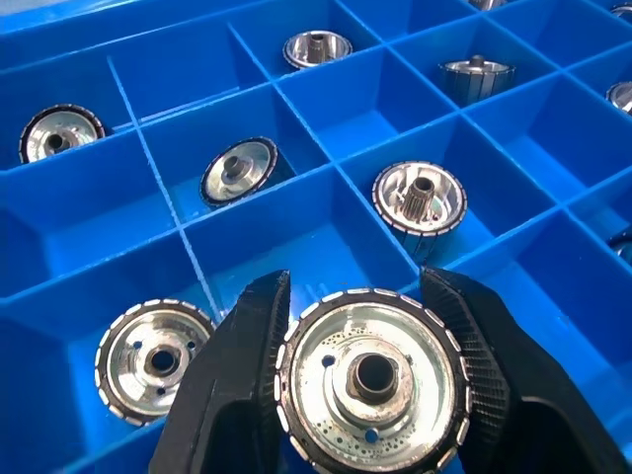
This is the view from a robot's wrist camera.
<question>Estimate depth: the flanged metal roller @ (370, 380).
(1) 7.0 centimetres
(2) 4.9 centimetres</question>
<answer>1</answer>
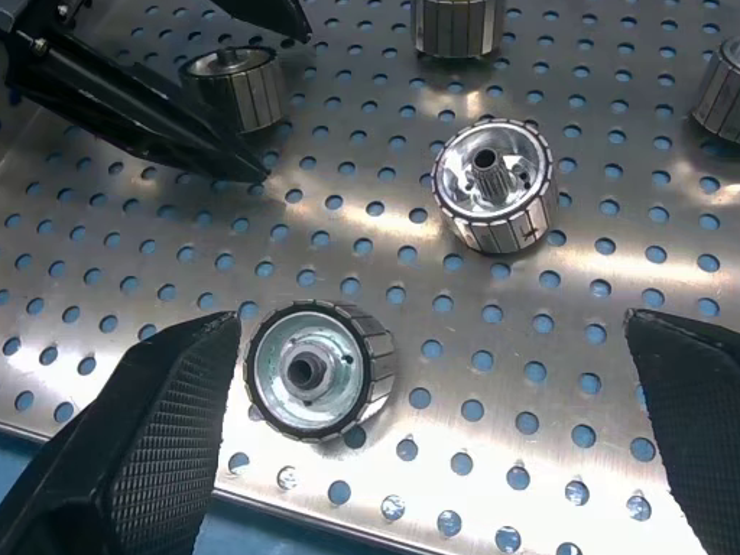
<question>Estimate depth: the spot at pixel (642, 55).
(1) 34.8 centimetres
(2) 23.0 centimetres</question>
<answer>2</answer>
